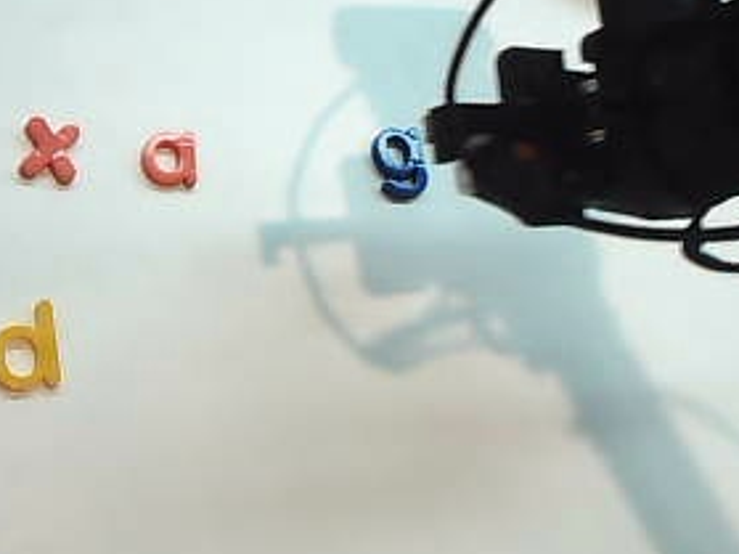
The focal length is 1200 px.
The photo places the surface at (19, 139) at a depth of 48 centimetres.
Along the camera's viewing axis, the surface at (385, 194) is 54 centimetres out.
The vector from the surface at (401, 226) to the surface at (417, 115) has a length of 6 centimetres.
